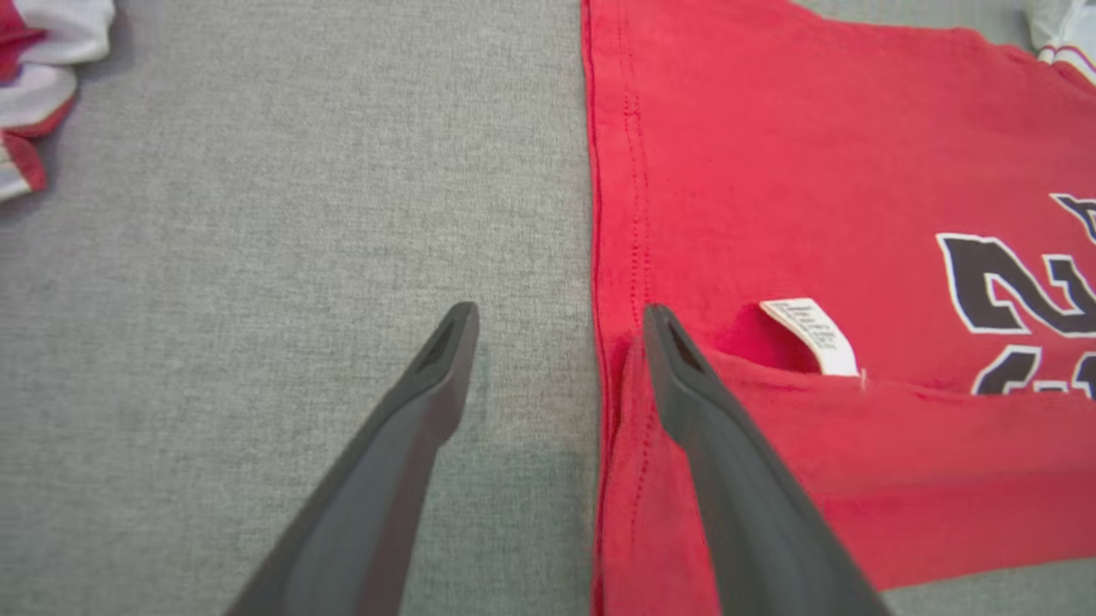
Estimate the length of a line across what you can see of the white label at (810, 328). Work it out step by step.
Real size ≈ 3.3 cm
Edge pixels: (783, 300), (855, 375)
Apparent size = √((855 − 783)² + (375 − 300)²) = 104 px
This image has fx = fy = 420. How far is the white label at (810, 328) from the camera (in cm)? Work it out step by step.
Depth = focal length × real size ÷ apparent size = 420 × 3.3 ÷ 104 = 13.3 cm
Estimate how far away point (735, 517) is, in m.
0.062
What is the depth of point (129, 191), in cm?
13.7
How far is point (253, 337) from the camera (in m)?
0.127
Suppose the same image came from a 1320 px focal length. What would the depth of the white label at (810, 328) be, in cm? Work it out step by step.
Depth = focal length × real size ÷ apparent size = 1320 × 3.3 ÷ 104 = 41.9 cm
